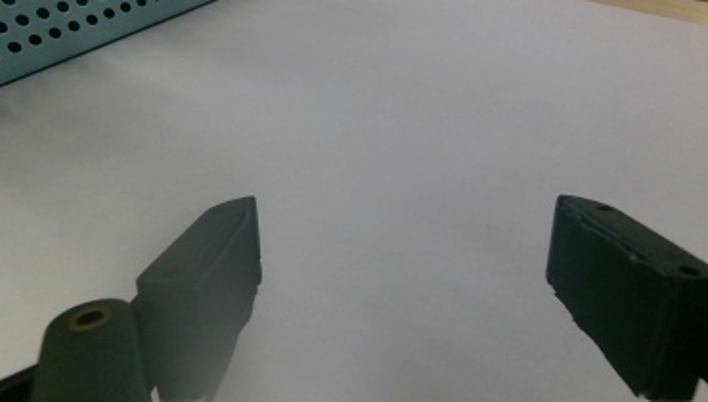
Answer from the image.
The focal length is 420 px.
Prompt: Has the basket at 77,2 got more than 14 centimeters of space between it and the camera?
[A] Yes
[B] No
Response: [A]

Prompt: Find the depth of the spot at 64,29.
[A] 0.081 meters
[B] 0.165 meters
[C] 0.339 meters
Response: [C]

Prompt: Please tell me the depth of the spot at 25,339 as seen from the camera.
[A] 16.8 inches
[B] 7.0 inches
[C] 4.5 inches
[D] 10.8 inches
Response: [B]

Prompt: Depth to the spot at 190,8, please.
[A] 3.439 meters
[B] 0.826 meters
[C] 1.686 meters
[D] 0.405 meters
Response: [D]

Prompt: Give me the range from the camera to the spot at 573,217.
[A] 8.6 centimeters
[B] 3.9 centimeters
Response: [A]

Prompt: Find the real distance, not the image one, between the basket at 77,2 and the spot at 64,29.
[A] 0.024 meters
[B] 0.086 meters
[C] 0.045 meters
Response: [A]

